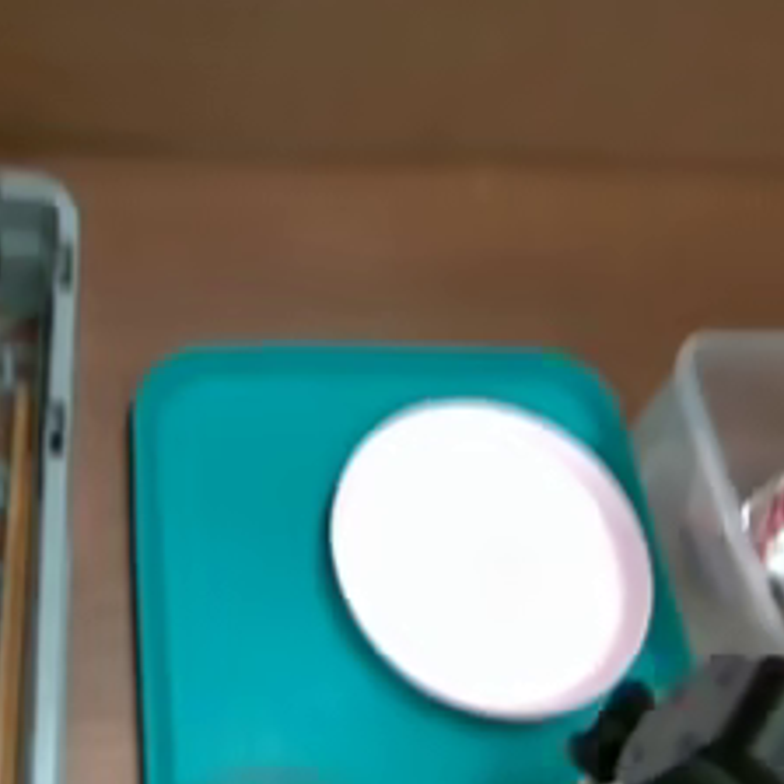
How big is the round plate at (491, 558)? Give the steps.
True size ~ 17.8 cm
Edge pixels: (490, 404), (490, 712)
Size in pixels = 712 - 404 = 308 px
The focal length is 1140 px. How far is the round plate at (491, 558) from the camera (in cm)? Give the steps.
Distance from the camera = focal length * true size / size in pixels = 1140 * 17.8 / 308 = 65.9 cm
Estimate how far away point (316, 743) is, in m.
0.574
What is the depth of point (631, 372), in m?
0.741
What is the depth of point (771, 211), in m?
0.847
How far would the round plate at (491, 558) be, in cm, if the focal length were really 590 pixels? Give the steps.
Distance from the camera = focal length * true size / size in pixels = 590 * 17.8 / 308 = 34.1 cm
